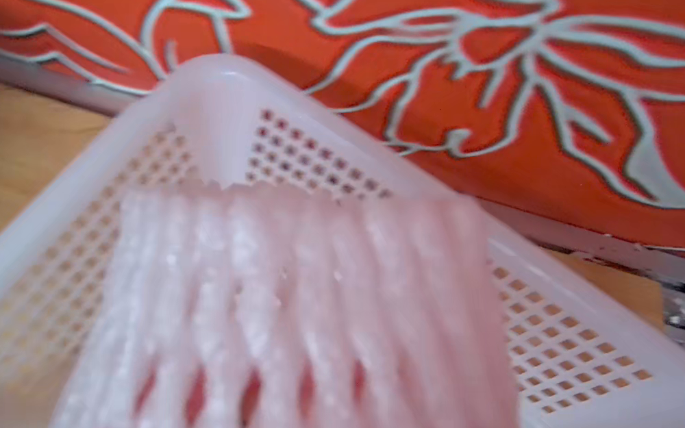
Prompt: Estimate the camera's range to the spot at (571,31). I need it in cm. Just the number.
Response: 27.2

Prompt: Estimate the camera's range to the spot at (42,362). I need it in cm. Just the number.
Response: 23.7

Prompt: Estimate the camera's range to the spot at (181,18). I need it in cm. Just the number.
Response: 30.7

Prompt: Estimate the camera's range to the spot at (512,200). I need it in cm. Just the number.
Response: 40.9

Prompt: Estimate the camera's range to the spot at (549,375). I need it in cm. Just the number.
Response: 29.6

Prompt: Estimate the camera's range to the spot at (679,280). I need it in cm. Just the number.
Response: 42.5

